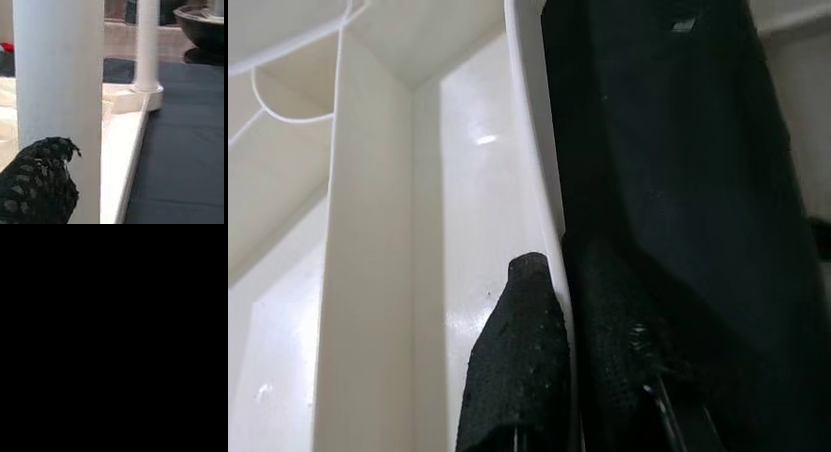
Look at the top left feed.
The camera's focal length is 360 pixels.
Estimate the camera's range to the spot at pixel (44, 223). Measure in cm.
7.8 cm
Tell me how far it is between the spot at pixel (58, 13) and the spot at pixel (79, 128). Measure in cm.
4.6 cm
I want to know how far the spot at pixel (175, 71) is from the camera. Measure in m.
0.874 m
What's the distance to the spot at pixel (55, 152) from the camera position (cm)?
9.4 cm
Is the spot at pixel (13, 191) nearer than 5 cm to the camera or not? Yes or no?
no
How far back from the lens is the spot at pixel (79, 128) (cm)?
15.2 cm
